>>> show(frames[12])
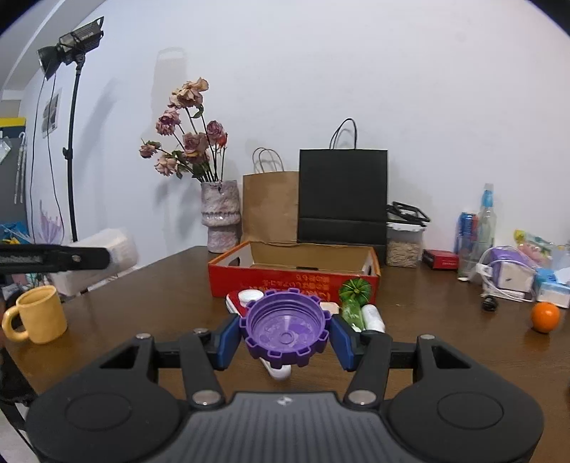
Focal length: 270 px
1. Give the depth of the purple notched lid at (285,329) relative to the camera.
Approx. 13.7 cm
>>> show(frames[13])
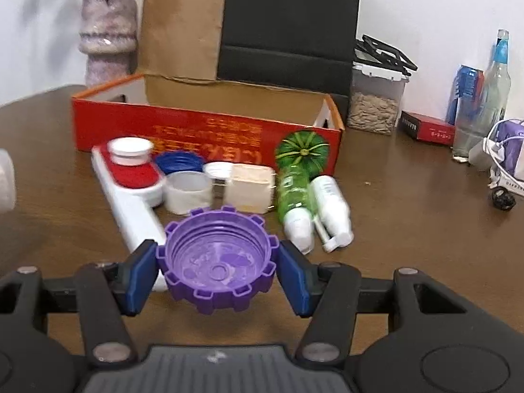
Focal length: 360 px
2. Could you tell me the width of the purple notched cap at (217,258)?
Approx. 4.4 cm
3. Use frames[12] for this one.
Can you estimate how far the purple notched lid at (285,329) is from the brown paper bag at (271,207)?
Approx. 70.6 cm
